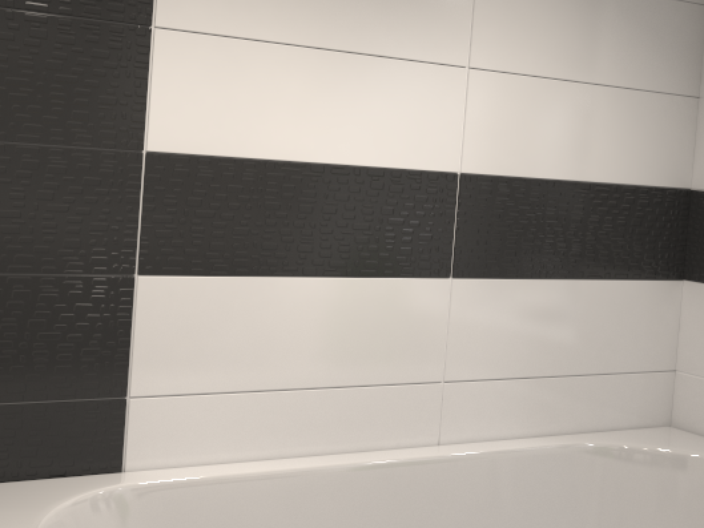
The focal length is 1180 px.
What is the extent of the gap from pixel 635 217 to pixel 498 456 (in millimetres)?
848

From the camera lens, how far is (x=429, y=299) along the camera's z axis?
3119mm

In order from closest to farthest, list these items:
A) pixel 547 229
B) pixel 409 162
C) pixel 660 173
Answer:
pixel 409 162
pixel 547 229
pixel 660 173

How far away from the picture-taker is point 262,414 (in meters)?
2.89

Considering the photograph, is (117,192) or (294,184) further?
(294,184)

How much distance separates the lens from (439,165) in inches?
121

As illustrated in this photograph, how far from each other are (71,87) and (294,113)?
560 mm

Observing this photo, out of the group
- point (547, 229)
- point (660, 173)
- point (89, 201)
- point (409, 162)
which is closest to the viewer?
point (89, 201)

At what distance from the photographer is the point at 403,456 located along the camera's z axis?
9.96 feet

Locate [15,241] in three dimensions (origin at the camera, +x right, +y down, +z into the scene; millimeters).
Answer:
(-718, -49, 2503)

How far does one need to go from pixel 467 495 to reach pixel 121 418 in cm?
97

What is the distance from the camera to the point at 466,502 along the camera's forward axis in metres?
3.13

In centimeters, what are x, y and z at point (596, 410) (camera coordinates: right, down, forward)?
(72, 43, 350)

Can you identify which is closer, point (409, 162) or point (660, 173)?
point (409, 162)

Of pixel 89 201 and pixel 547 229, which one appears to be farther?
pixel 547 229

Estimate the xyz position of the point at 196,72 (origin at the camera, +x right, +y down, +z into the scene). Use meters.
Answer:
(-0.36, -0.44, 2.68)

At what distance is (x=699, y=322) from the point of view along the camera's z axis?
3.58 m

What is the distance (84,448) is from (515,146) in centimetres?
140

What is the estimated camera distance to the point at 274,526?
282 cm

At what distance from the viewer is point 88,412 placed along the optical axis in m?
2.64

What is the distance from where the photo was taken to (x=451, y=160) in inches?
122

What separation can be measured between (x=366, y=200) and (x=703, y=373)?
4.18 feet

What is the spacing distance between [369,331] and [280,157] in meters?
0.52
